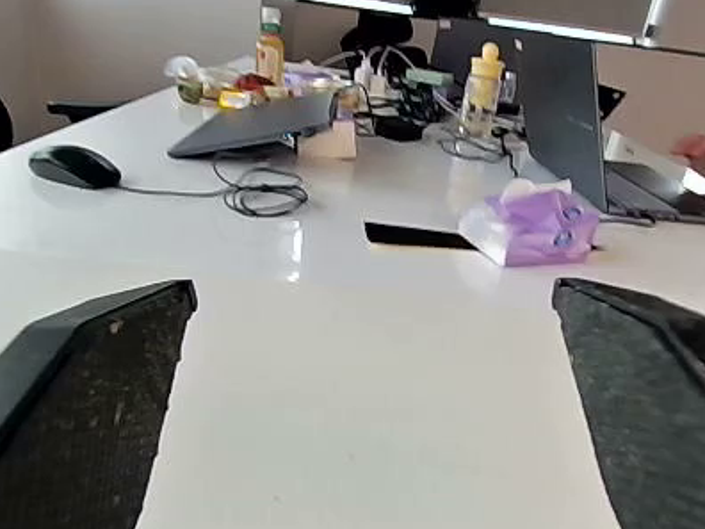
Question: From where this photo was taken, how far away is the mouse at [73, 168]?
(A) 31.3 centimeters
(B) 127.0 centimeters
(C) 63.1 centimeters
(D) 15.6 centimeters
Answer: C

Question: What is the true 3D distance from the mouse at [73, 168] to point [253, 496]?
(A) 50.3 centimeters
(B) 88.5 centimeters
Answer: A

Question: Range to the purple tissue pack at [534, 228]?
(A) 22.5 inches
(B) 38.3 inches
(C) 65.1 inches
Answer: A

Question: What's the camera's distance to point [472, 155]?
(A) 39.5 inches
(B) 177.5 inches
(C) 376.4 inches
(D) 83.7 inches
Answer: A

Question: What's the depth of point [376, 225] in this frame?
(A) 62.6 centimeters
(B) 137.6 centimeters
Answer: A

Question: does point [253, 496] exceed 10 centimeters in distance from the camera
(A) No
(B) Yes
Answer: B

